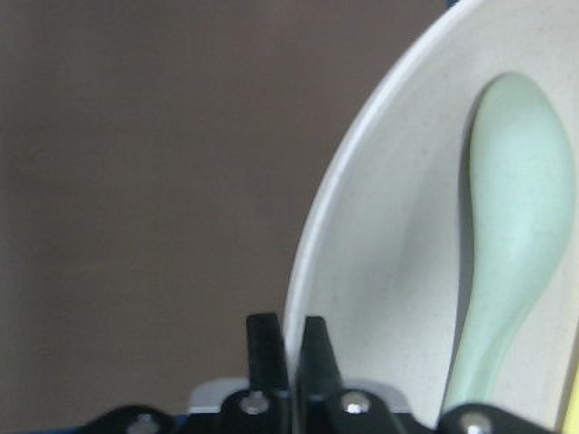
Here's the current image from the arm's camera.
Point 569,11 is how far from the camera? Answer in millimeters. Answer in JSON.
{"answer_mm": 175}
So how far away from us is point 4,402 in this picture? Answer in millimeters. Answer in JSON.
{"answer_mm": 225}
the depth at point 305,28? Answer in millimeters. Answer in JSON.
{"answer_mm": 255}
Which is nearer to us in this shot, point 266,210 or point 30,245? Answer in JSON.
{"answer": "point 30,245"}
Work out how far point 204,361 is from the camera's viewpoint. Answer in millimeters. Answer in JSON.
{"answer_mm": 257}
